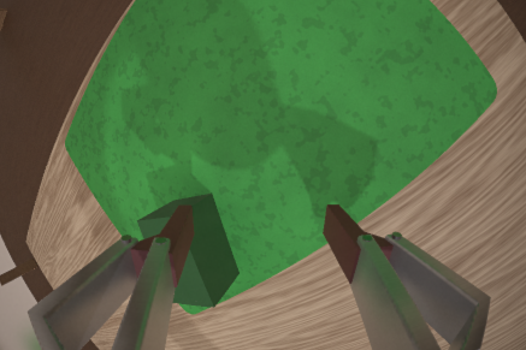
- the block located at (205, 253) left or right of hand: left
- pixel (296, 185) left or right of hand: right
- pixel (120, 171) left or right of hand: left
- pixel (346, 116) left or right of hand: right
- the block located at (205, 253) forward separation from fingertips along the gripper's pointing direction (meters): 0.009
